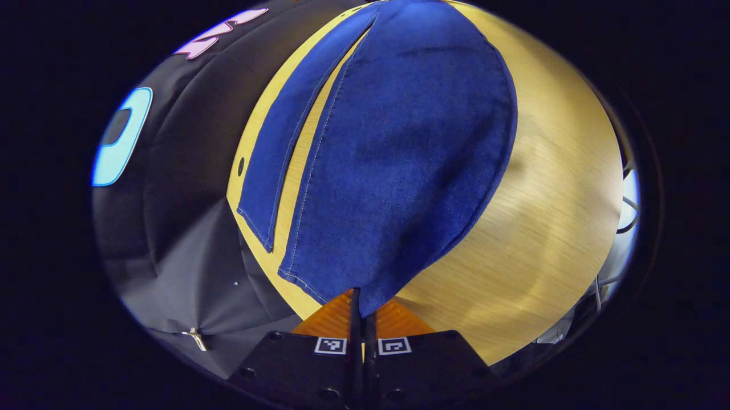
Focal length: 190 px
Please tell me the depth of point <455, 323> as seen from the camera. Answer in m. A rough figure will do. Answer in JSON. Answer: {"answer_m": 0.10}
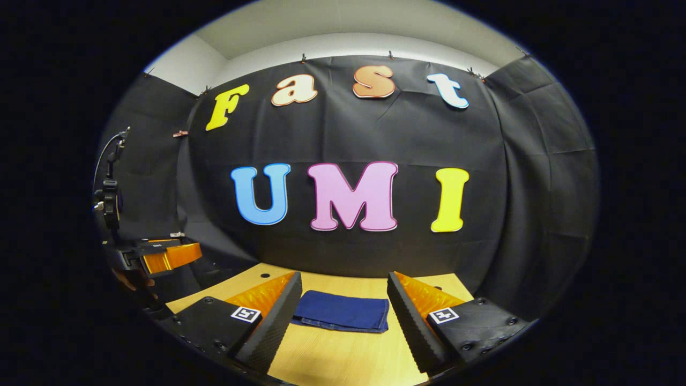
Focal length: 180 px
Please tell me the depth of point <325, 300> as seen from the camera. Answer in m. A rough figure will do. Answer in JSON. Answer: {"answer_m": 0.58}
